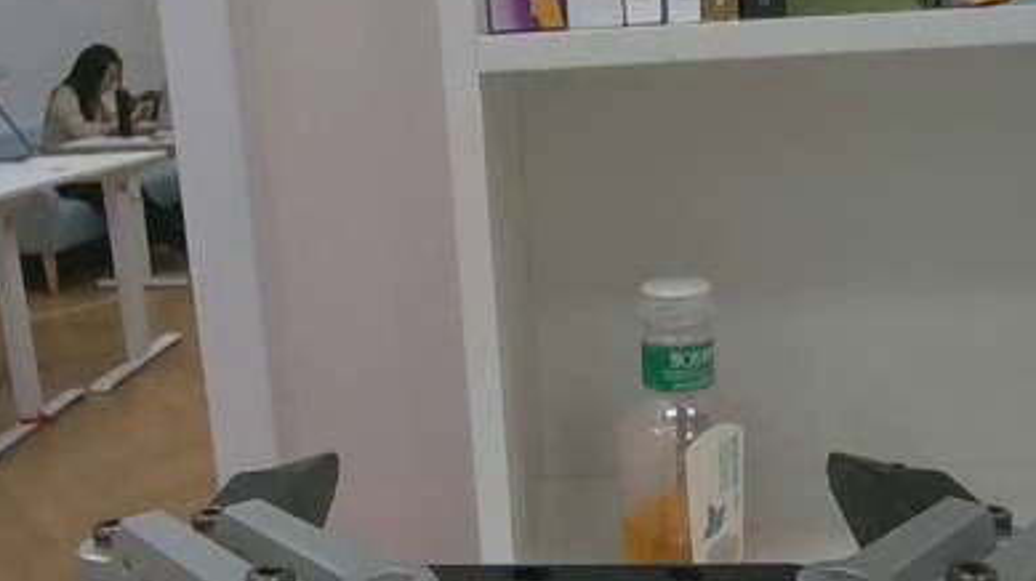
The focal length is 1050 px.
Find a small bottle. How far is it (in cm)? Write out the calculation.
Position in the image: (683, 518)
Edges: (624, 421), (731, 421)
Apparent size = 731 - 624 = 107 px
True size: about 5.9 cm
Depth = focal length * true size / apparent size = 1050 * 5.9 / 107 = 57.9 cm
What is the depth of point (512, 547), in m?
0.567
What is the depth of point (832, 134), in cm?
75.6
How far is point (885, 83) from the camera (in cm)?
74.6
